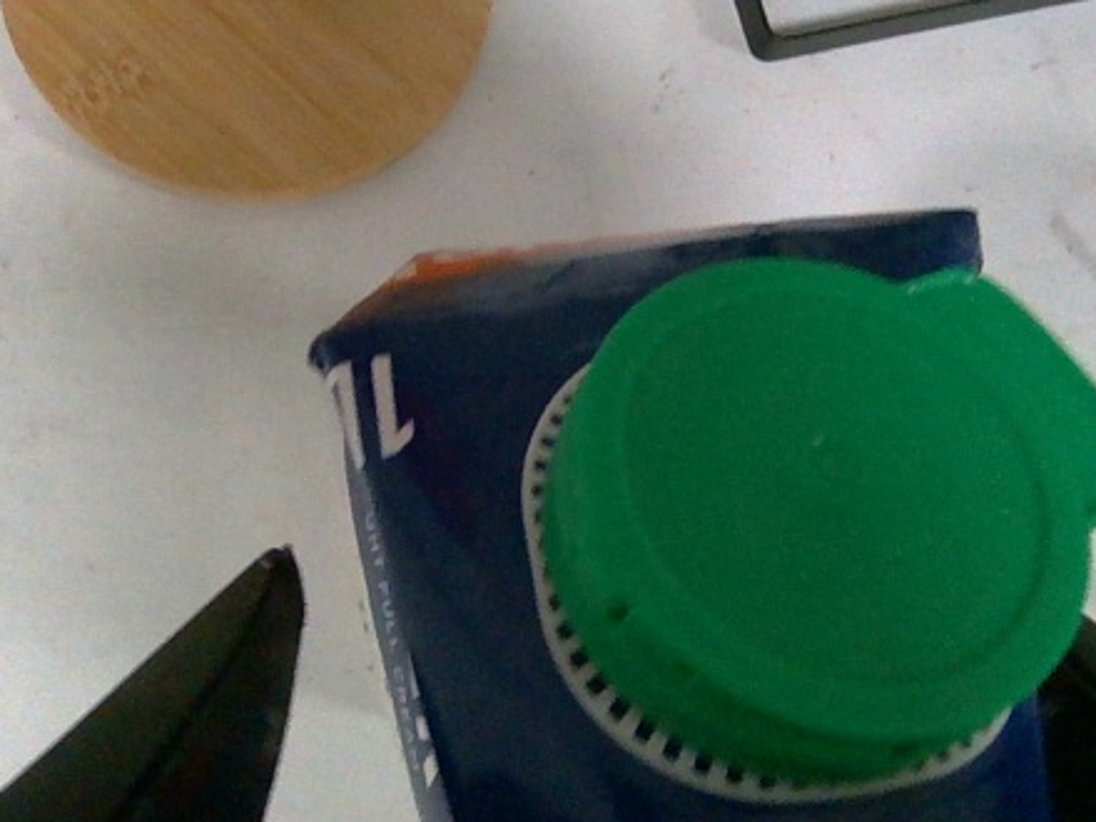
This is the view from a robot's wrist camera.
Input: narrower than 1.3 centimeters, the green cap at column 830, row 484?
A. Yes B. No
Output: B
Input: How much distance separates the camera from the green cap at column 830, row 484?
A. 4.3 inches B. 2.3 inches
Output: B
